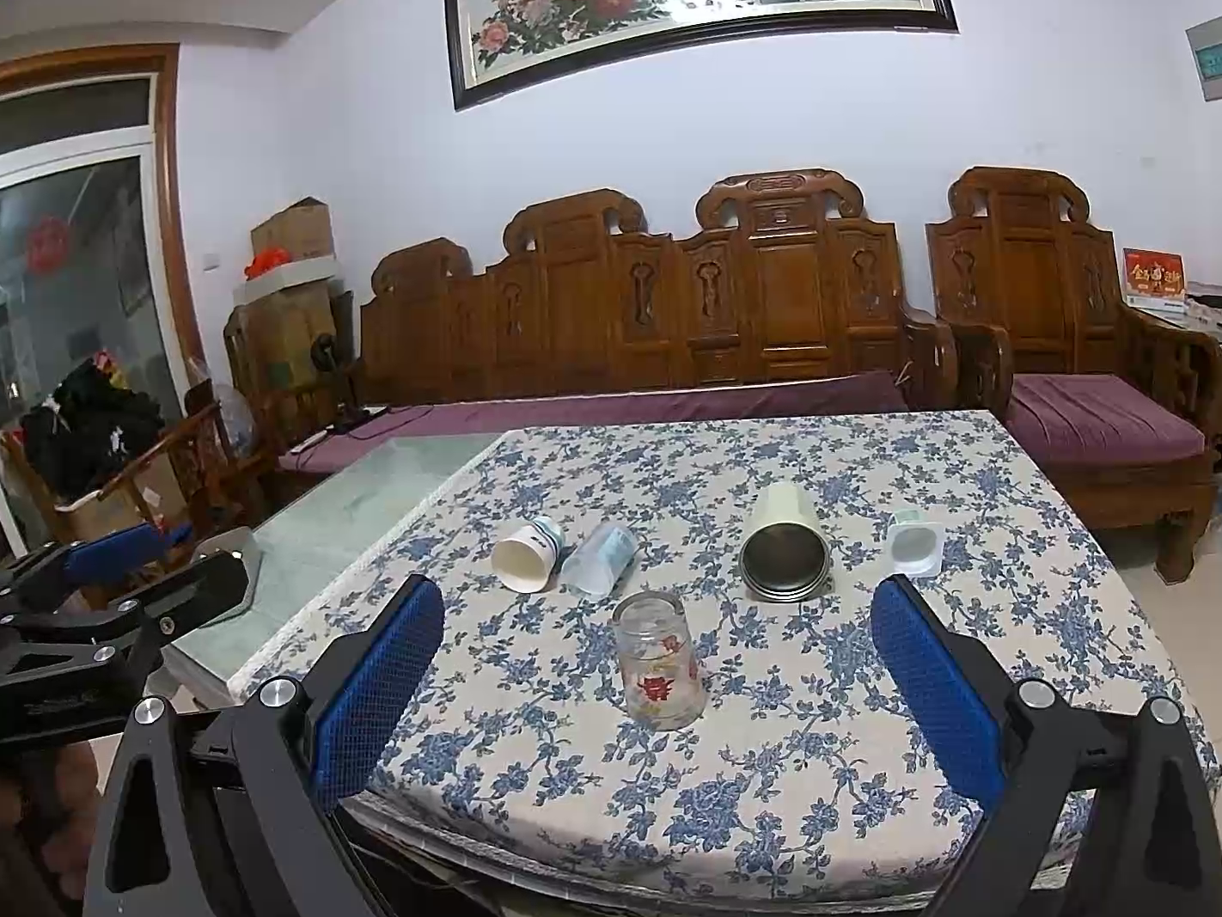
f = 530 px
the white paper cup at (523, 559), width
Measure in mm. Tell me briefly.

Close to 91mm.

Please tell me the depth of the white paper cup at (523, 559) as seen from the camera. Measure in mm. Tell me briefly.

Looks like 571mm.

